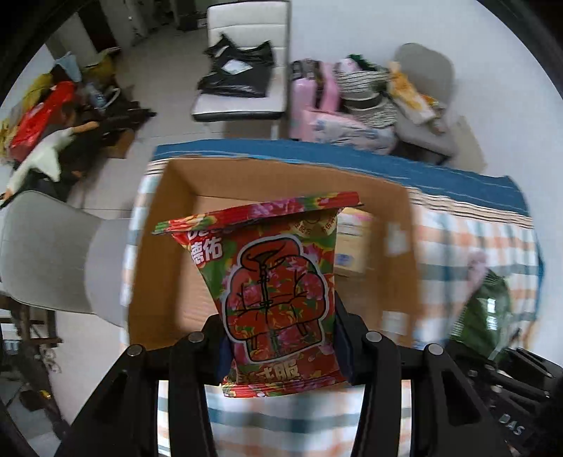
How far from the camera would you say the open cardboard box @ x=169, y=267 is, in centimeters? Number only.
29.3
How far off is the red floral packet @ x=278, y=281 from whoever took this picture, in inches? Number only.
3.4
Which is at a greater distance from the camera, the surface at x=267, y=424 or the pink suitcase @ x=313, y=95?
pink suitcase @ x=313, y=95
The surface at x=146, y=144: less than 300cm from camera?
Yes
